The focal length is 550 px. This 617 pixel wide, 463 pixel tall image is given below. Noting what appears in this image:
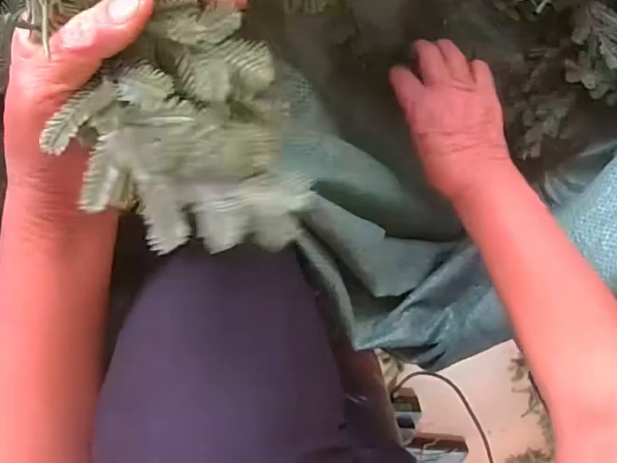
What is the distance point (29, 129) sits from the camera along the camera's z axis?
200 millimetres

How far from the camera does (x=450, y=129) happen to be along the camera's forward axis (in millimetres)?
418

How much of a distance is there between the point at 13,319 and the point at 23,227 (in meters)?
0.047

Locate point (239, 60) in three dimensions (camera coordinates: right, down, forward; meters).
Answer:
(-0.026, -0.064, 0.197)

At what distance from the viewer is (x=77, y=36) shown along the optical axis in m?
0.183

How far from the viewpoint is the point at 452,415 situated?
89.2cm

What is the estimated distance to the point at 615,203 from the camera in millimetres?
406

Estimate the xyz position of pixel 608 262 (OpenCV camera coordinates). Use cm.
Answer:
(24.2, 1.8, 39.5)

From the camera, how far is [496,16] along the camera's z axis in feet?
1.592

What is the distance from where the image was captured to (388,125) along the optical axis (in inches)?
20.44

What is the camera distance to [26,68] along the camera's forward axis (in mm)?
189

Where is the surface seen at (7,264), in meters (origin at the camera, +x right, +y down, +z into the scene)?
(-0.151, 0.011, 0.245)

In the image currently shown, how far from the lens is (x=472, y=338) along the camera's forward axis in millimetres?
479
